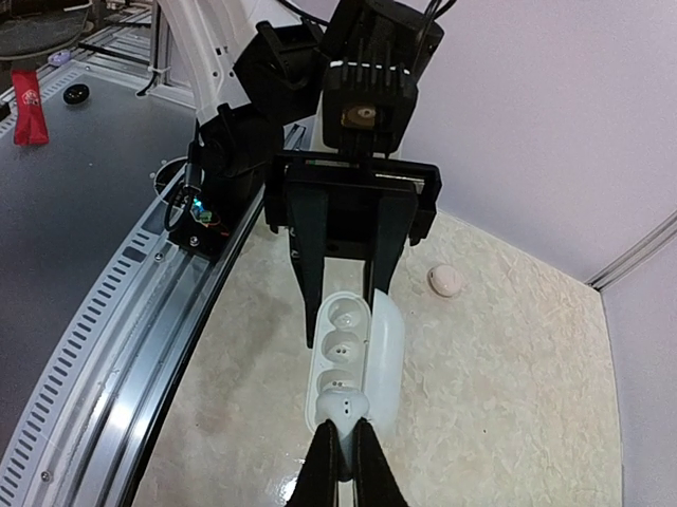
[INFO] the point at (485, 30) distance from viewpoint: 40.3 cm
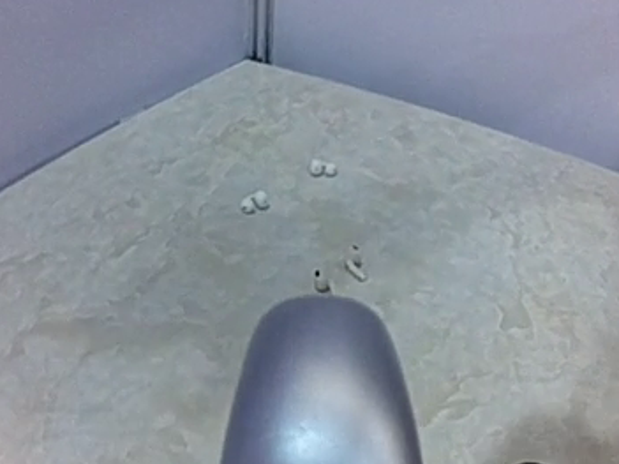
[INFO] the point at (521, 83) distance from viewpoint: 75.8 cm
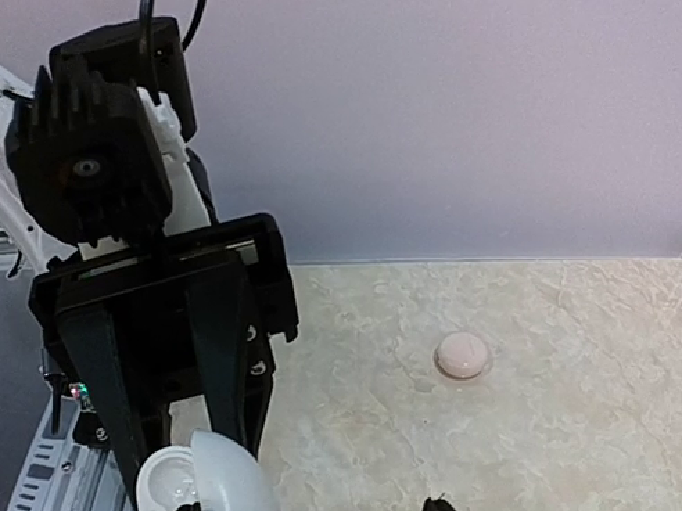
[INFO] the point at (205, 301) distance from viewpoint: 14.5 cm
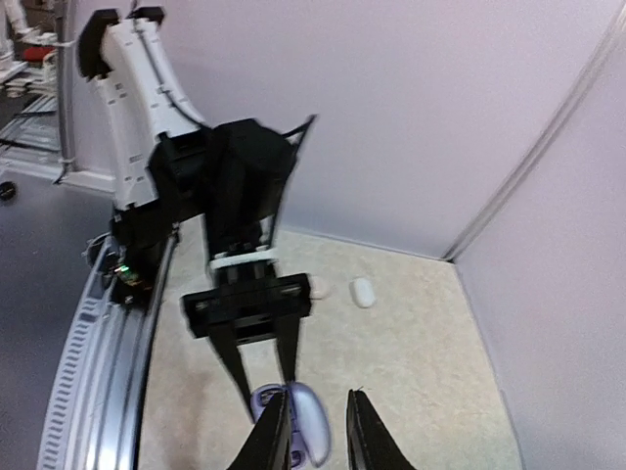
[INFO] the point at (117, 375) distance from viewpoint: 39.2 cm
